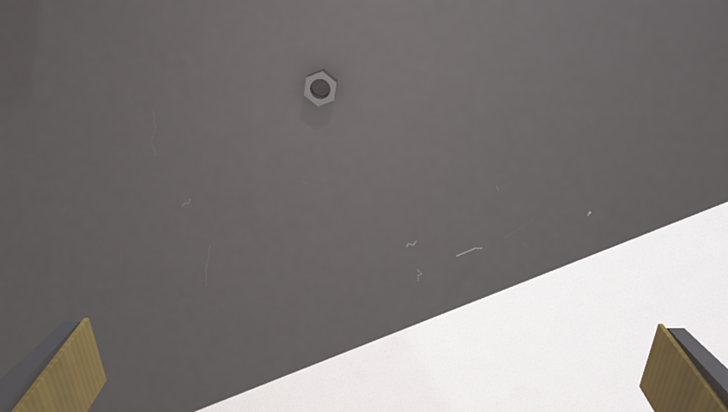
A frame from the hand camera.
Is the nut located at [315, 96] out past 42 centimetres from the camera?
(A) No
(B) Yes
(A)
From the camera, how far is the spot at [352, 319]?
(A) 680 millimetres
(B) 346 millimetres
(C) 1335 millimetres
(B)
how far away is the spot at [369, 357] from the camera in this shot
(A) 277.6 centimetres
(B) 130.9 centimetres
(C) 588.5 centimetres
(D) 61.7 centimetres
(B)
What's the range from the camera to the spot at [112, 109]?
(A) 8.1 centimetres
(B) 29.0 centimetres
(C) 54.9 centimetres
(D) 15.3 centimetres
(B)
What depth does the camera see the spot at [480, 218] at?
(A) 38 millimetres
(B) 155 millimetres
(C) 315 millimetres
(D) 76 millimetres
(C)
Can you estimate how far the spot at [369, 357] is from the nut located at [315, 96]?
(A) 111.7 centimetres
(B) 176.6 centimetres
(A)
